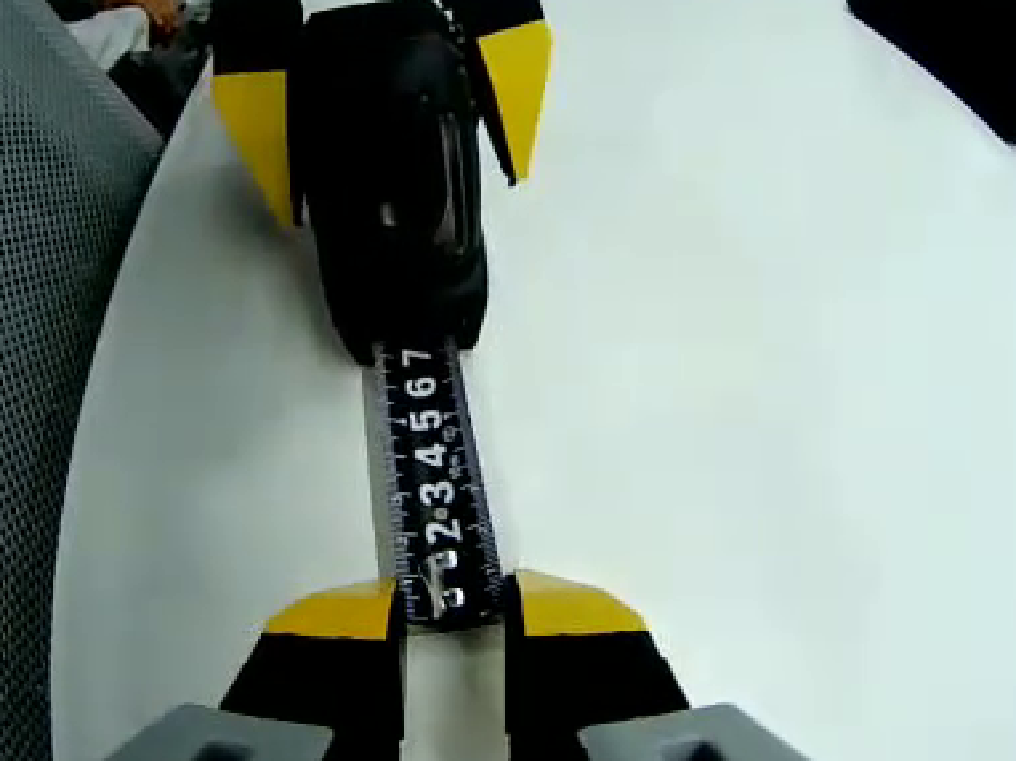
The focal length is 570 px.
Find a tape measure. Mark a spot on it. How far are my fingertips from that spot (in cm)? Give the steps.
Where the fingertips would meet: at (454, 573), depth ~ 12.5 cm
Tape measure: at (437, 501), depth ~ 13.0 cm
Forward = object depth - fingertip depth = 13.0 - 12.5 = 0.5 cm
Right of the fingertips ~ -0.4 cm
Down from the fingertips ~ -1.7 cm
Distance = sqrt(forward**2 + right**2 + down**2) = sqrt(0.5**2 + (-0.4)**2 + (-1.7)**2) = 1.8 cm
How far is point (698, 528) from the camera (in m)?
0.130
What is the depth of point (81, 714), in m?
0.099
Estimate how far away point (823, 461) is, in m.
0.137
